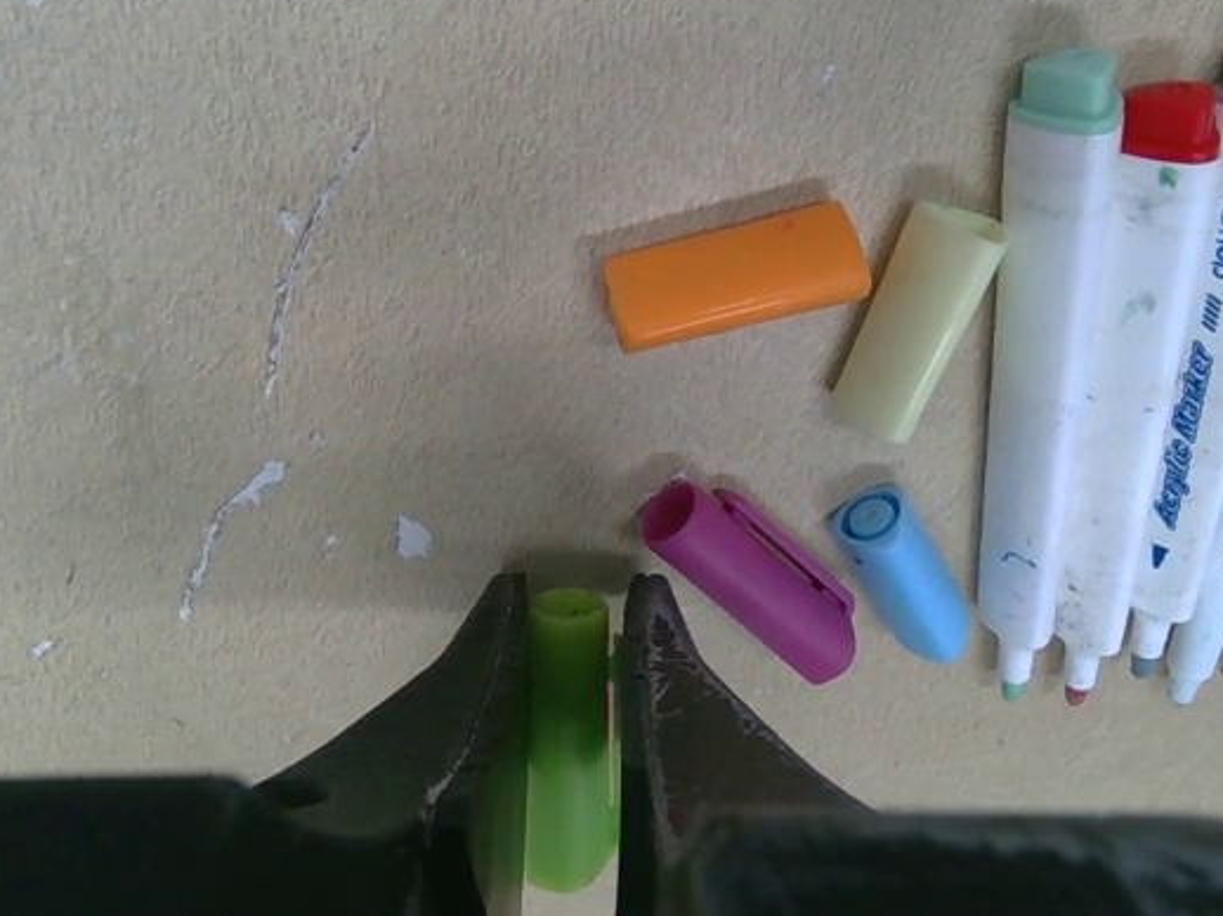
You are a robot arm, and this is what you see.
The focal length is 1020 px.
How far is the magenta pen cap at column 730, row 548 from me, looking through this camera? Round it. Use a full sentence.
The depth of the magenta pen cap at column 730, row 548 is 14 centimeters.
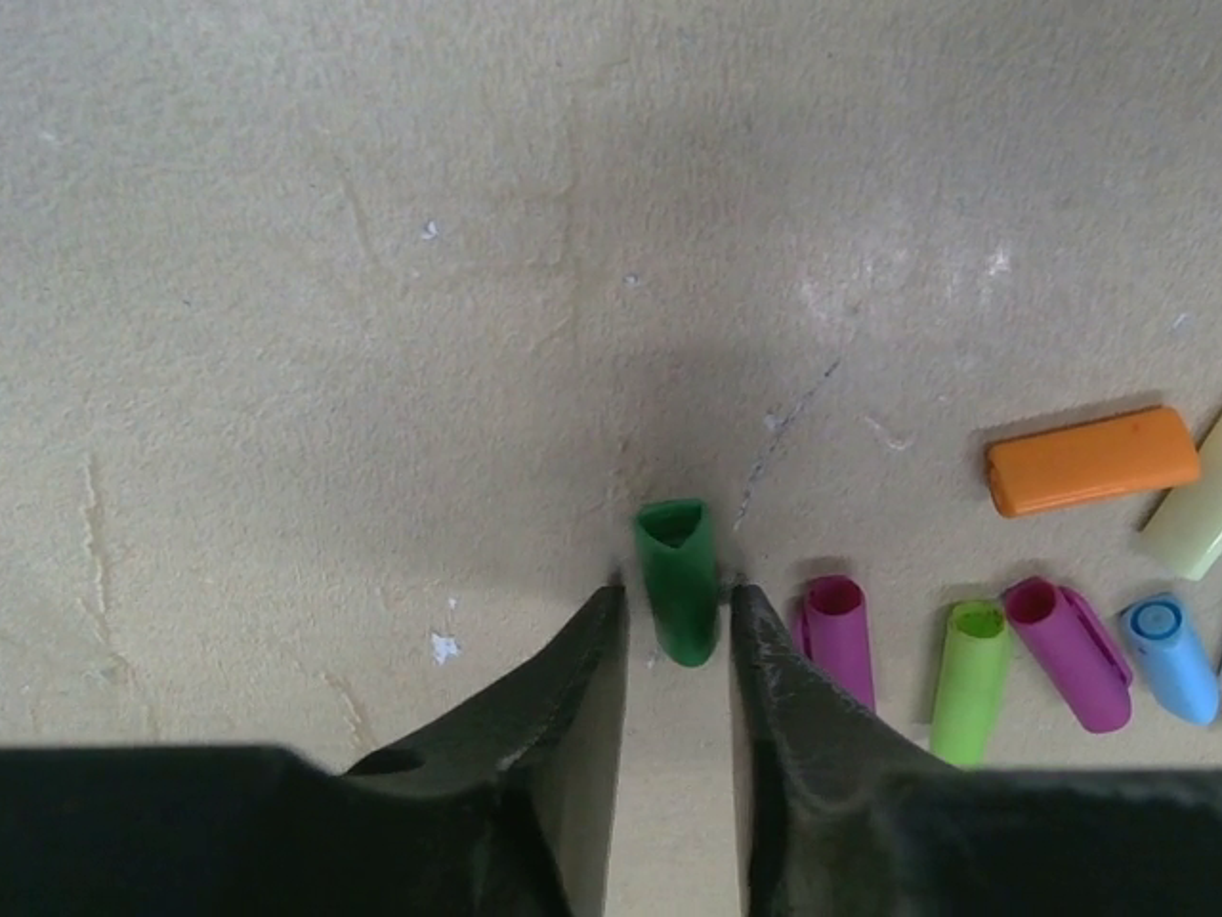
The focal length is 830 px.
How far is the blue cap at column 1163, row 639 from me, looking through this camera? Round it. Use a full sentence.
The depth of the blue cap at column 1163, row 639 is 16 centimeters.
